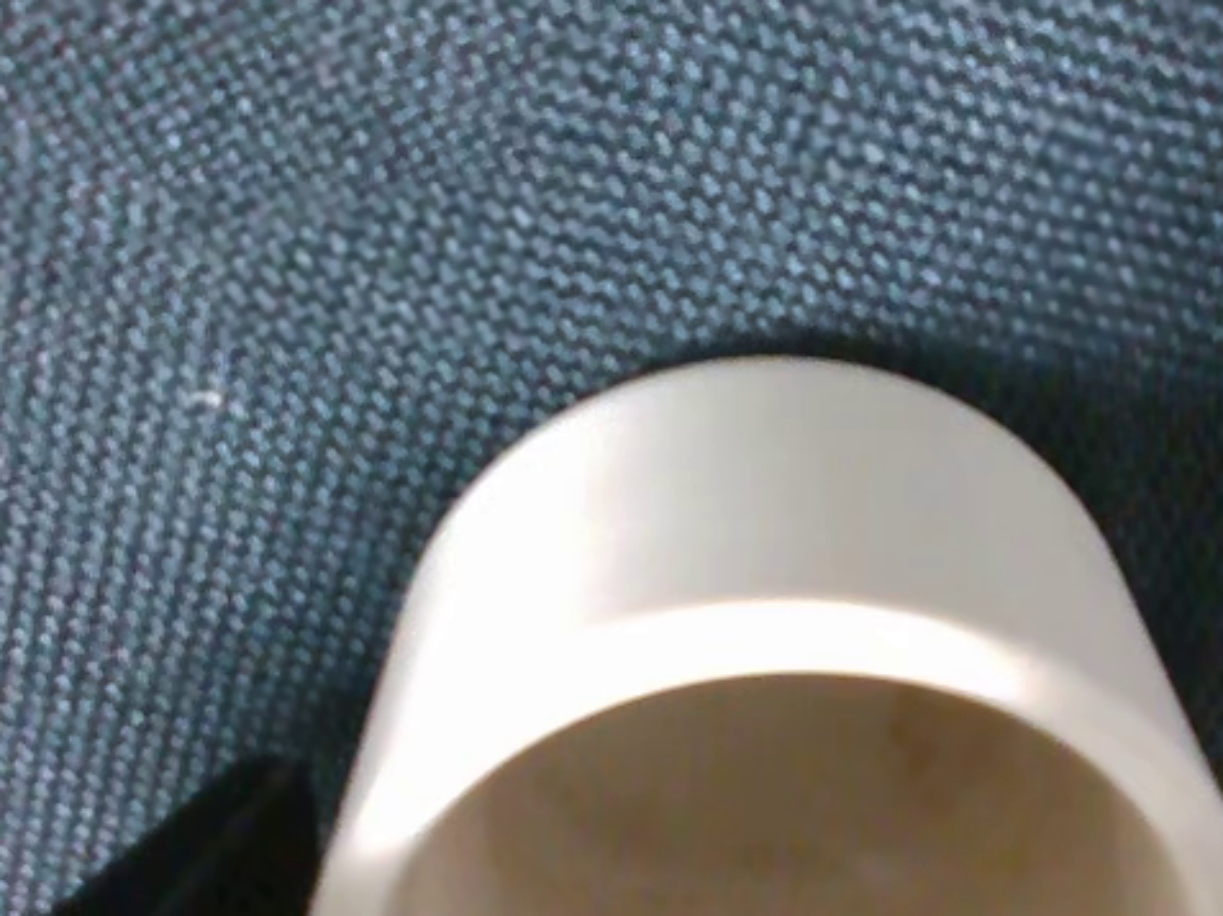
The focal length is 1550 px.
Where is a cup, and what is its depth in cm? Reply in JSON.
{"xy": [780, 765], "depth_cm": 12.3}
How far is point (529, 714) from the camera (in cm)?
8.1
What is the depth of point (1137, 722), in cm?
8.2
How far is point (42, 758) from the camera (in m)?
0.126
